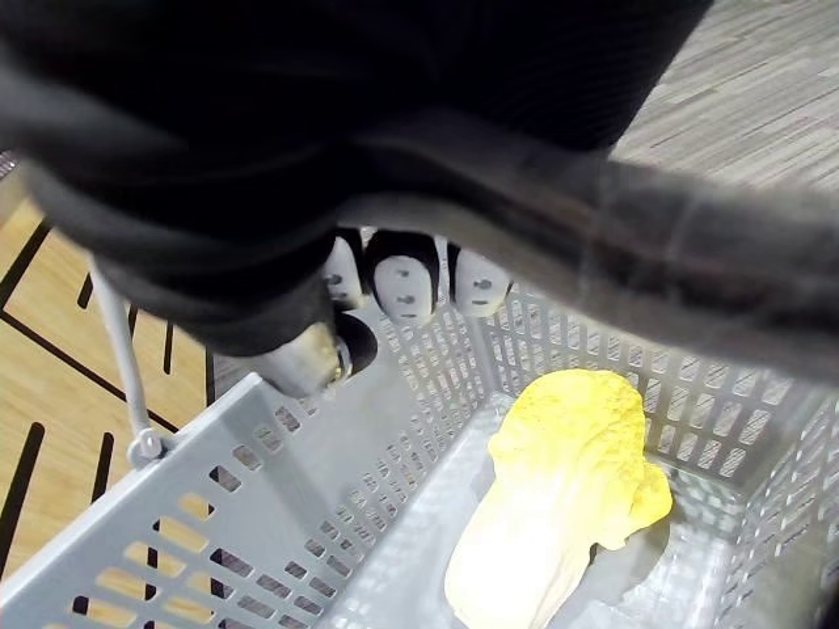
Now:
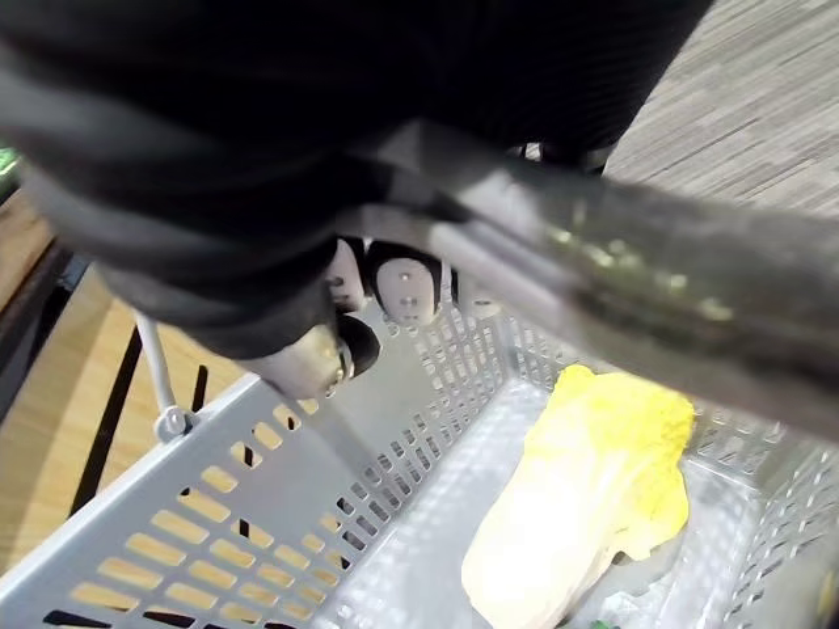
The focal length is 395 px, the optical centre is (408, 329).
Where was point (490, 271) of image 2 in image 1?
moved
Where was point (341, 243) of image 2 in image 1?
on the gripper
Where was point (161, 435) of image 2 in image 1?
moved
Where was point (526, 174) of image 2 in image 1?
moved
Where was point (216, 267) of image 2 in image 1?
on the gripper
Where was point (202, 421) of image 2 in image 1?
moved
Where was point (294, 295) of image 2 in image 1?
on the gripper
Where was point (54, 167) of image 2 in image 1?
on the gripper
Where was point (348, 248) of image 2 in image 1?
on the gripper
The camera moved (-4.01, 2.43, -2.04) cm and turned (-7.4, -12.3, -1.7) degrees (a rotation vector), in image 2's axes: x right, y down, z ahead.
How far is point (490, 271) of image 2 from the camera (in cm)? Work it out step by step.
In image 1: it moved, so can't triangulate
Depth ~ 7.2 cm
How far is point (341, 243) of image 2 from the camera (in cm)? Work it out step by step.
In image 1: it moves with the camera, so can't triangulate
Depth ~ 8.4 cm
